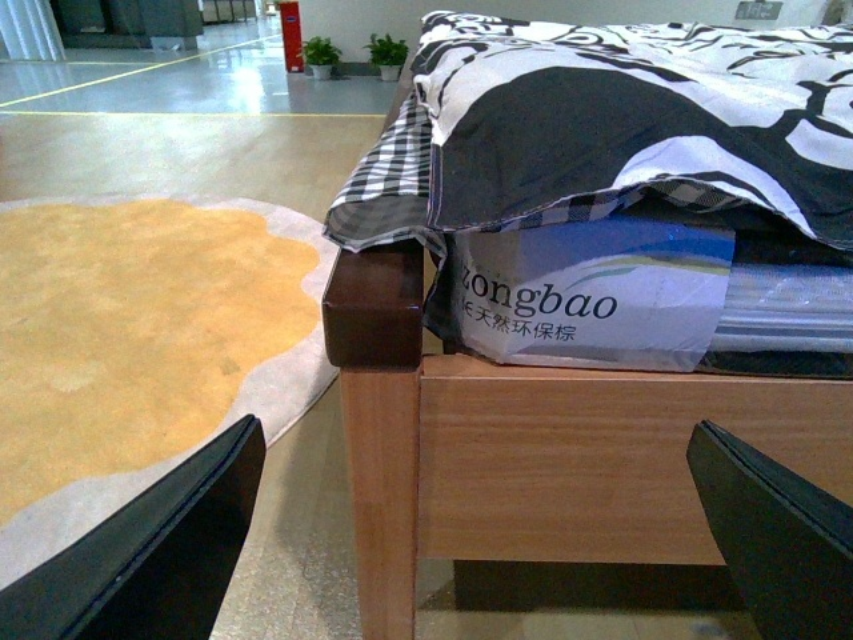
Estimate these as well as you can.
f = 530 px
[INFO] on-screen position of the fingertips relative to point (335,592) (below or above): Above.
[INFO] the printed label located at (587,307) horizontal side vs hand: Right.
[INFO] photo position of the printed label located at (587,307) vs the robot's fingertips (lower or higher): Higher.
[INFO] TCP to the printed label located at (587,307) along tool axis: 13.9 centimetres.
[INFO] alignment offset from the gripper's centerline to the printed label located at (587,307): 6.5 centimetres right, 4.5 centimetres down.
